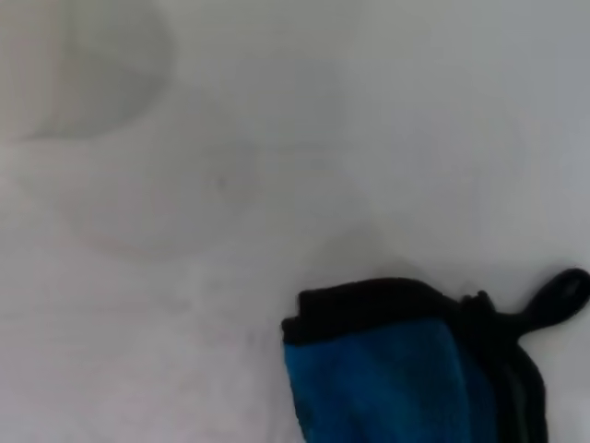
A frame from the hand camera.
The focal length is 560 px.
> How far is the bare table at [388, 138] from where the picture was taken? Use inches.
I'd estimate 9.4 inches.
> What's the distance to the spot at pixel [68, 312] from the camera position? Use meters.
Estimated at 0.199 meters.
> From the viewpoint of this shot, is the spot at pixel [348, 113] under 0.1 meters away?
No.
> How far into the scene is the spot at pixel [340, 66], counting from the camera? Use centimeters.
Roughly 24.5 centimeters.
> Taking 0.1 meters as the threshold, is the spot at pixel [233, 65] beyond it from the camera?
Yes.
